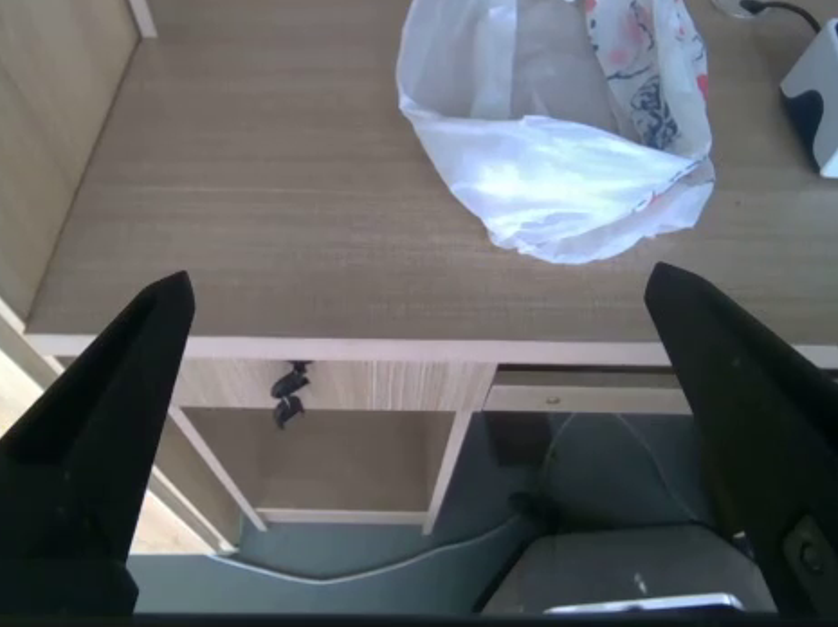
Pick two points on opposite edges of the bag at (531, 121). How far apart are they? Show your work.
Physical size ≈ 20.8 cm
Opposite edges: (408, 121), (709, 121)
Apparent size = 709 - 408 = 301 px
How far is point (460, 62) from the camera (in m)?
0.508
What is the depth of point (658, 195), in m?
0.394
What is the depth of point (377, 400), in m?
0.507
